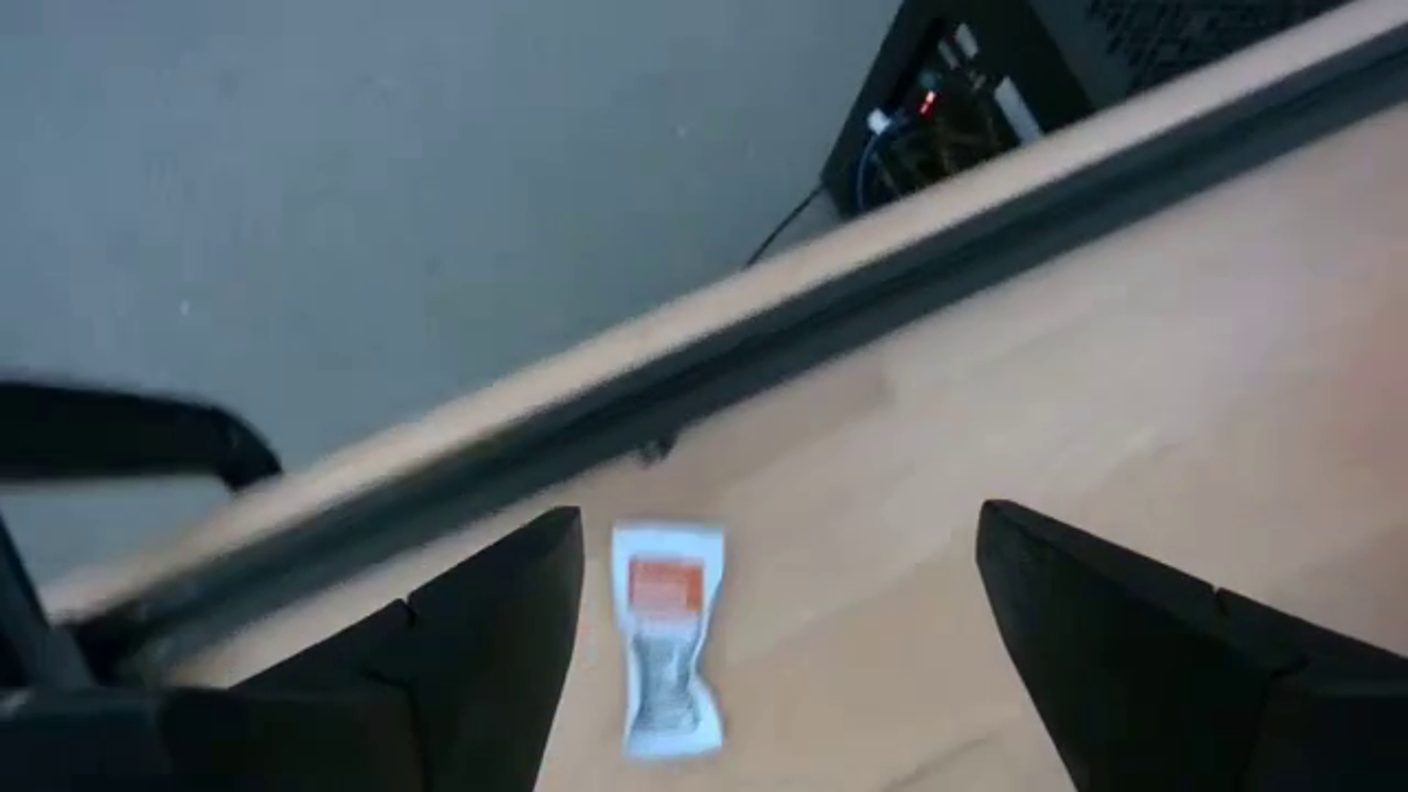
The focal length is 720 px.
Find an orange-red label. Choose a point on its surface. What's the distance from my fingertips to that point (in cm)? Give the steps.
Where the fingertips would meet: at (776, 527), depth ≈ 11.0 cm
Orange-red label: at (667, 579), depth ≈ 20.0 cm
Ahead = object depth - fingertip depth = 20.0 - 11.0 = 9.0 cm
Right of the fingertips ≈ -2.2 cm
Down from the fingertips ≈ 3.0 cm
Straight-line distance = sqrt(ahead^2 + right^2 + down^2) = sqrt(9.0^2 + (-2.2)^2 + 3.0^2) = 9.7 cm
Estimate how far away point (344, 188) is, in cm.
98.1
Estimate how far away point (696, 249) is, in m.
0.98
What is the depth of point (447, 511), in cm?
18.4
